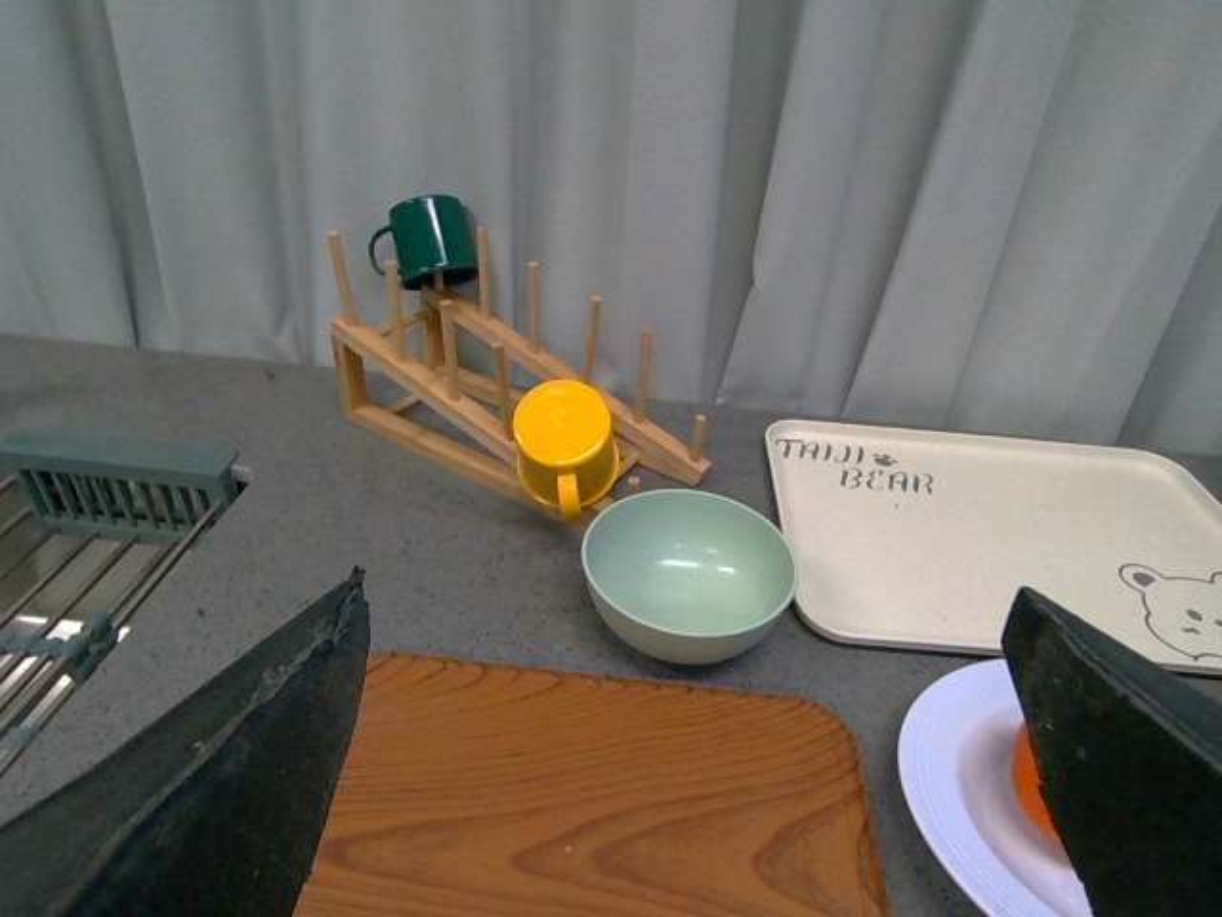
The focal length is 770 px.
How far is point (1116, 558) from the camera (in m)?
0.601
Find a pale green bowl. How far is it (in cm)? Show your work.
Position in the image: (690, 572)
Edge pixels: (587, 576), (795, 576)
Apparent size = 795 - 587 = 208 px
Actual size: about 13.2 cm
Distance = focal length * actual size / apparent size = 770 * 13.2 / 208 = 48.9 cm
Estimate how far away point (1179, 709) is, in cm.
7.4
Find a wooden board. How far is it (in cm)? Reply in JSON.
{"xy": [503, 791], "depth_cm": 39.4}
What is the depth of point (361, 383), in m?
0.698
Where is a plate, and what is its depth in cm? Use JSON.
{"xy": [957, 736], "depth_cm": 41.7}
